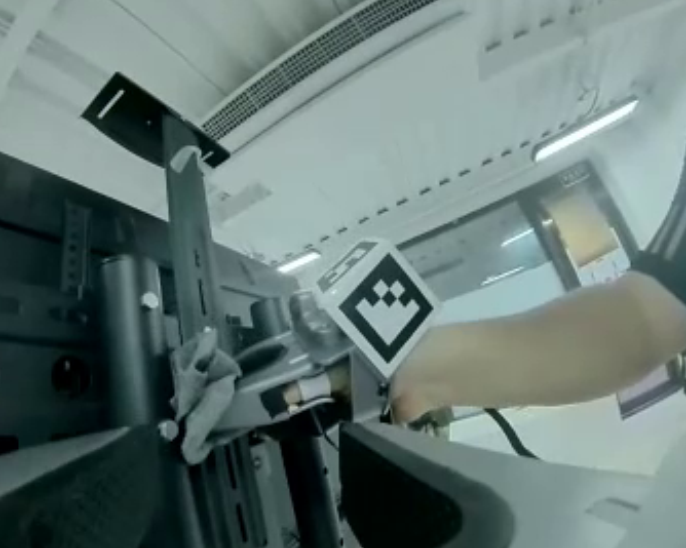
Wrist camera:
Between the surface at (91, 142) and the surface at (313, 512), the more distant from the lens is the surface at (91, 142).
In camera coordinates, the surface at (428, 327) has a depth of 217 mm.
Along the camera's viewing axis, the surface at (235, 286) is 562 mm out.
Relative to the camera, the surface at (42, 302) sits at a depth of 149 mm.
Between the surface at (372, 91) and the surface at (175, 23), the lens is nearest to the surface at (175, 23).
